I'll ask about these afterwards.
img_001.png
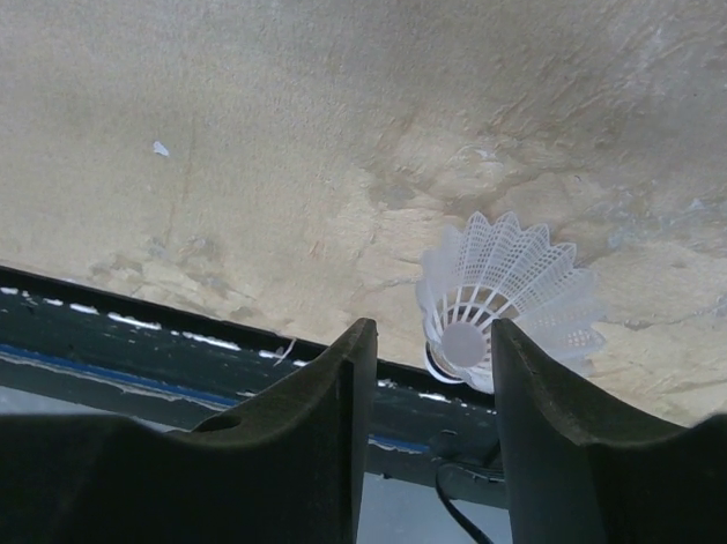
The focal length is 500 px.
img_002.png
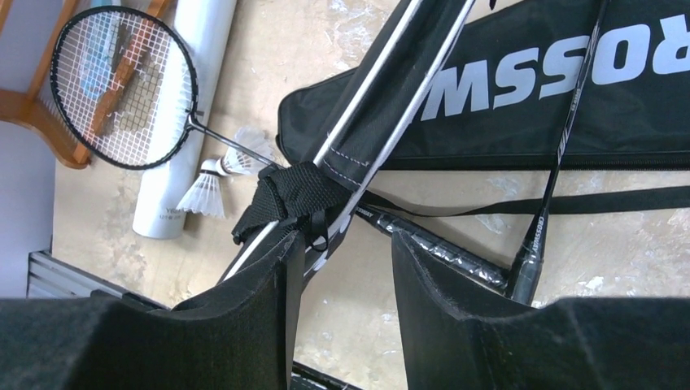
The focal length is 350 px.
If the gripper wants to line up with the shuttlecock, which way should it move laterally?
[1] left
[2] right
[1]

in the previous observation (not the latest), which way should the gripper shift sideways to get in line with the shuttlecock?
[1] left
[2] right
[2]

